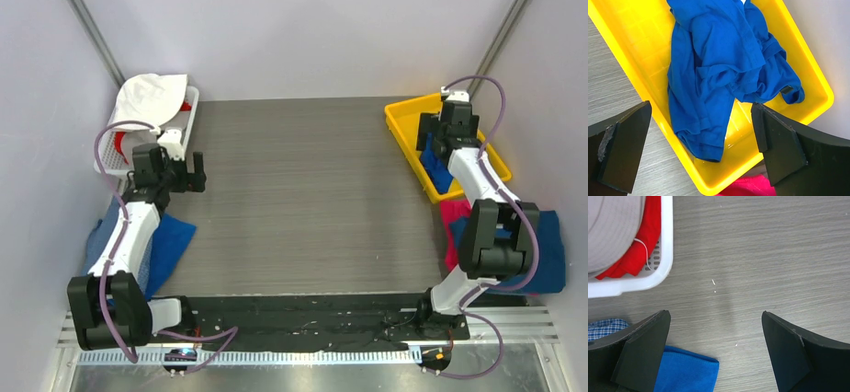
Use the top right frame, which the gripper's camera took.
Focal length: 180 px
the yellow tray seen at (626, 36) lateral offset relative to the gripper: Left by 0.121 m
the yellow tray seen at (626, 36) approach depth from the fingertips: 0.155 m
